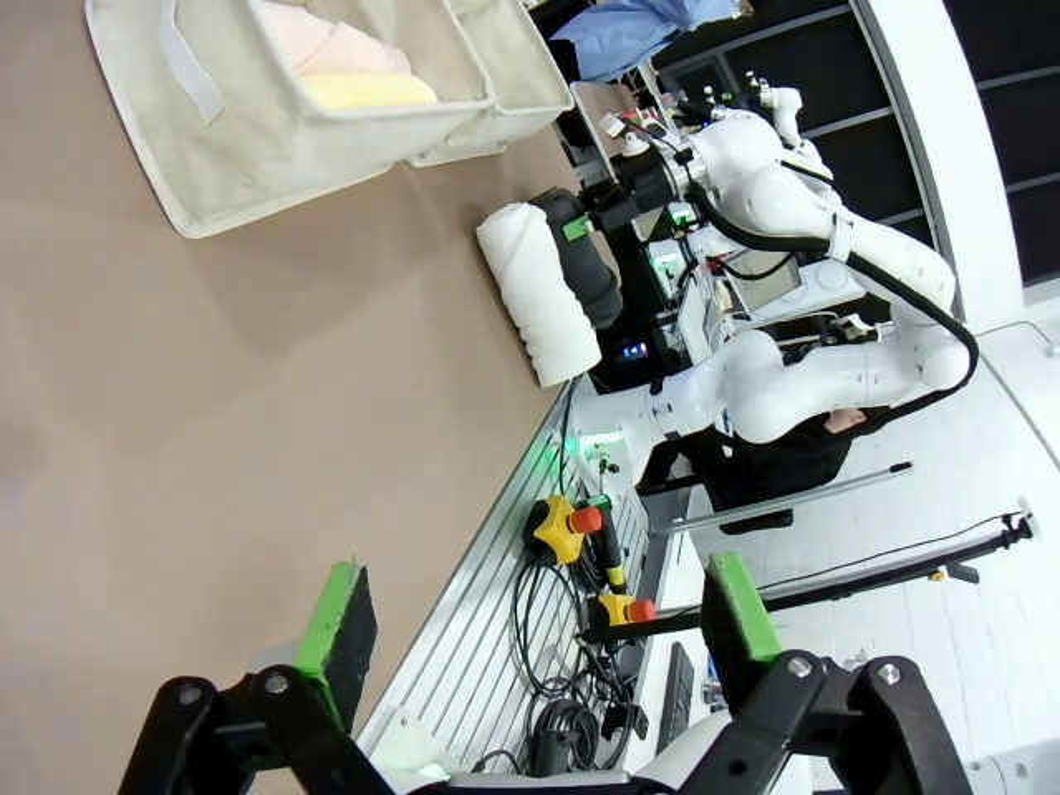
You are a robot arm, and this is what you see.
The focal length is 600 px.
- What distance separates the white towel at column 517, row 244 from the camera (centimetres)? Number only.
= 64.6
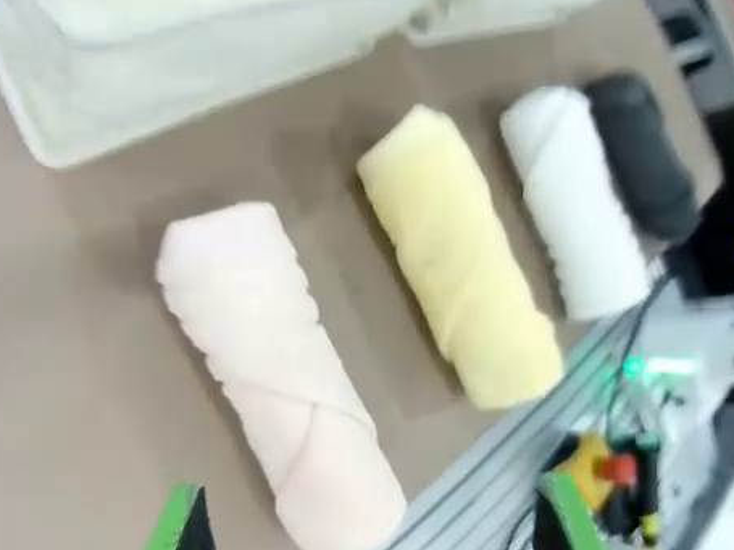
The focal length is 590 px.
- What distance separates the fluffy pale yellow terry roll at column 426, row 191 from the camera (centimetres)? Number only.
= 38.0
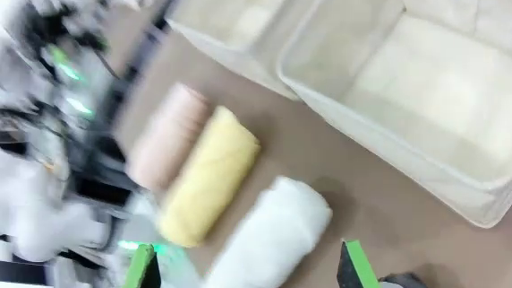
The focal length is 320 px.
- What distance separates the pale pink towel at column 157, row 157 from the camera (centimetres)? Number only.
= 64.1
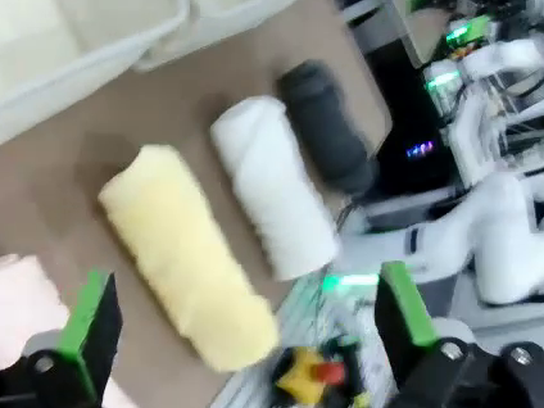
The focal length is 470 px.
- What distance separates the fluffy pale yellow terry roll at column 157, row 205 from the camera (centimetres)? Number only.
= 37.4
